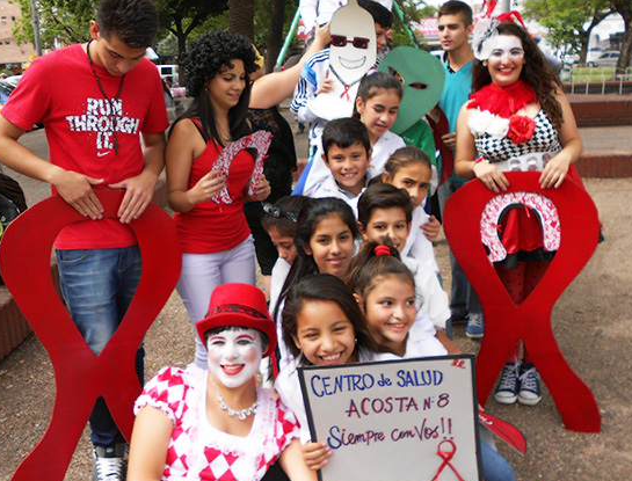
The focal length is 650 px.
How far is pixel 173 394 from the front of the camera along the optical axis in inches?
85.8

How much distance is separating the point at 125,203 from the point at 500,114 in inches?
67.6

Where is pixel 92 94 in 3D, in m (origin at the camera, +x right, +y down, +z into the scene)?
(-0.82, -0.54, 2.40)

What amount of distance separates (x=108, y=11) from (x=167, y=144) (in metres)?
0.66

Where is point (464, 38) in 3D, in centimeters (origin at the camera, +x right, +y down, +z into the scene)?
(90, -122, 386)

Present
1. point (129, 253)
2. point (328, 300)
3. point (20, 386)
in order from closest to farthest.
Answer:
point (328, 300) < point (129, 253) < point (20, 386)

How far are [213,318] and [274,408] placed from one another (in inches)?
15.7

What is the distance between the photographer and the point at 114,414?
267 cm

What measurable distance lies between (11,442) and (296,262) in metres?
1.70

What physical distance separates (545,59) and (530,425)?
1752 millimetres

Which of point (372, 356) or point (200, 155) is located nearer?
point (372, 356)

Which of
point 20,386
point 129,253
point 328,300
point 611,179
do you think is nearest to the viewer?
point 328,300

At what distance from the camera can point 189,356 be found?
13.4 ft

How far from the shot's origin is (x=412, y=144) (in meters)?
3.48

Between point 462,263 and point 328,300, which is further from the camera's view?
point 462,263

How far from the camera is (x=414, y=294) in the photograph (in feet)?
7.62

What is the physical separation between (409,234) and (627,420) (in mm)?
1386

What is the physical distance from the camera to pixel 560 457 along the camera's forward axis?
2828 mm

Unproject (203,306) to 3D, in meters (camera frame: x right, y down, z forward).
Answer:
(-0.49, 0.29, 2.86)

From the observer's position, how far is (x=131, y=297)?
2.69m

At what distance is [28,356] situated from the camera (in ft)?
13.5

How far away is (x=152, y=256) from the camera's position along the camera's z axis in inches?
104

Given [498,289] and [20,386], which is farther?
[20,386]
